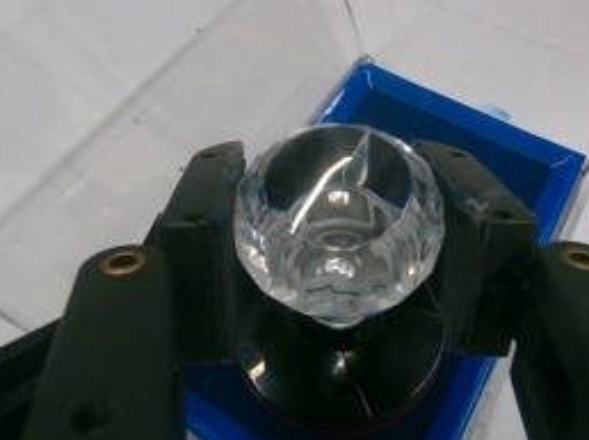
[request] What distance is the faceted crystal ball from the camera at? In centimetres, please. Leave out the unit.
[reply] 8.7
[request] How broad is the faceted crystal ball? In centimetres, please. Leave out the unit.
[reply] 3.6
